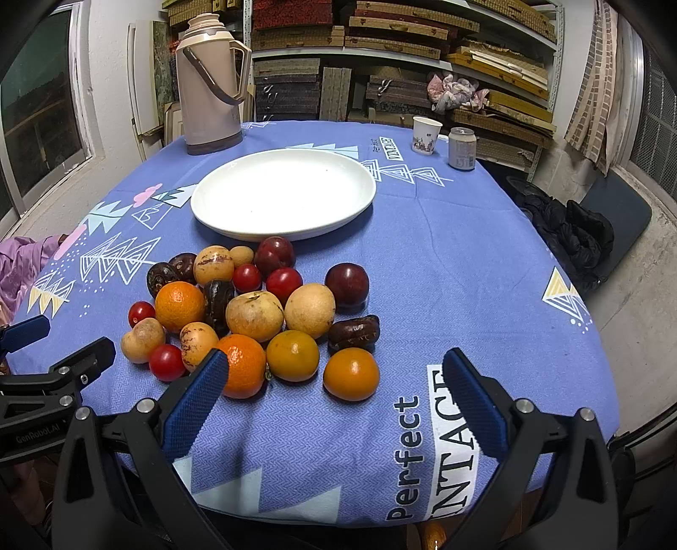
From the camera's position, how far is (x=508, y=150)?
1.19 m

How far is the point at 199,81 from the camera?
404 millimetres

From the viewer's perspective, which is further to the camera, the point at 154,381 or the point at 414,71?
the point at 414,71

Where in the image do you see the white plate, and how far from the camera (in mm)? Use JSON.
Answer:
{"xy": [284, 193], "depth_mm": 369}

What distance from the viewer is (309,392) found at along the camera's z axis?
0.588 feet

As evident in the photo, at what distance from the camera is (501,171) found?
1.30m

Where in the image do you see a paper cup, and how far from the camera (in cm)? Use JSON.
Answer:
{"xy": [426, 134], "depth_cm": 51.9}

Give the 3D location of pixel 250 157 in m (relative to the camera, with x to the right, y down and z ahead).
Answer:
(-0.148, -0.213, 0.406)

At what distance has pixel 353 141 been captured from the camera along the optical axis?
582mm

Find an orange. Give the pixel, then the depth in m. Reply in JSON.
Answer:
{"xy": [351, 373], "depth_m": 0.162}

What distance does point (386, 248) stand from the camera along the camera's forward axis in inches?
11.74

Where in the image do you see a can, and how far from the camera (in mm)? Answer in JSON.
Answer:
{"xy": [462, 149], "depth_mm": 466}

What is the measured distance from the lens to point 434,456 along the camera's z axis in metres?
0.14

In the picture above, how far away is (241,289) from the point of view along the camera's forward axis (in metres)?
0.23

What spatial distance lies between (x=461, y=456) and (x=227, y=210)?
1.248 ft

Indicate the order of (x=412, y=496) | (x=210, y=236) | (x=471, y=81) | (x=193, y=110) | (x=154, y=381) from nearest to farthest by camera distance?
(x=412, y=496), (x=154, y=381), (x=210, y=236), (x=193, y=110), (x=471, y=81)

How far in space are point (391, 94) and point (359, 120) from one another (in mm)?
258

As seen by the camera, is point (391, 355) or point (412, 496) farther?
point (391, 355)

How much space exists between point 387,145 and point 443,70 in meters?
1.12

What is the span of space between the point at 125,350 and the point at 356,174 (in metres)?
0.38

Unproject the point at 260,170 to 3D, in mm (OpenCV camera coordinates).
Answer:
(-130, -187, 411)
